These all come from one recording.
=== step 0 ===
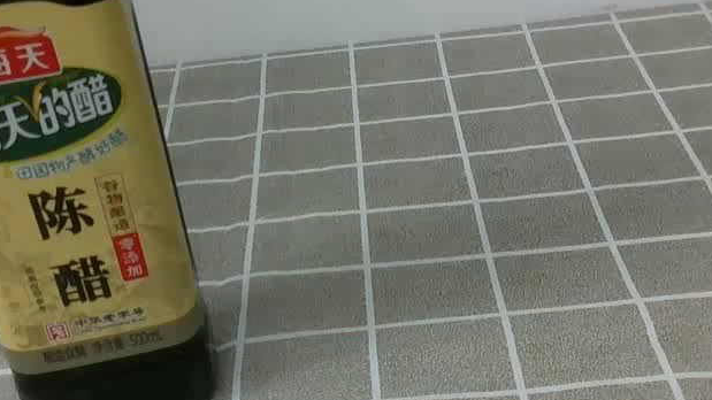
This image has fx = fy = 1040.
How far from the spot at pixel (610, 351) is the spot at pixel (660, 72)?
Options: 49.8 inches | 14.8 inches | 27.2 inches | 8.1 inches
8.1 inches
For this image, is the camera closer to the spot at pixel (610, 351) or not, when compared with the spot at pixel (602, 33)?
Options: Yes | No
Yes
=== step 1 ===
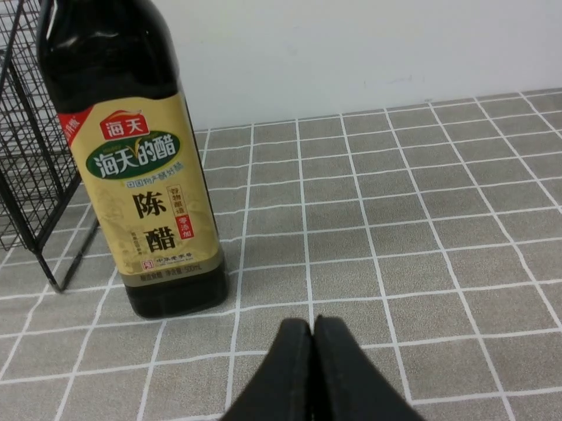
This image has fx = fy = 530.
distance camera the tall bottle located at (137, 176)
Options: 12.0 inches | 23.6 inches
12.0 inches
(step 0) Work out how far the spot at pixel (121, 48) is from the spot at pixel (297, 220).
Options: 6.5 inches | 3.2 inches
6.5 inches
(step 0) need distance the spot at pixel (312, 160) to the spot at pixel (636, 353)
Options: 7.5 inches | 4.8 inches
7.5 inches
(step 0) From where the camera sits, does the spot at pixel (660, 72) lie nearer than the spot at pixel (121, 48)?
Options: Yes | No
No
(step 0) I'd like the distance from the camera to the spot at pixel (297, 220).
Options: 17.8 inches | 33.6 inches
17.8 inches
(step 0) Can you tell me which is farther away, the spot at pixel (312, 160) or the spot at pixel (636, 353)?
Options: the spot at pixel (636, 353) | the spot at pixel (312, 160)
the spot at pixel (312, 160)
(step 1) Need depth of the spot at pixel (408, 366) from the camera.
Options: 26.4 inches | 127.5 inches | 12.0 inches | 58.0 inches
12.0 inches
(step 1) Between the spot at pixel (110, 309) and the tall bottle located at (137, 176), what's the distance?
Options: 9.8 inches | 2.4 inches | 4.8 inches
4.8 inches
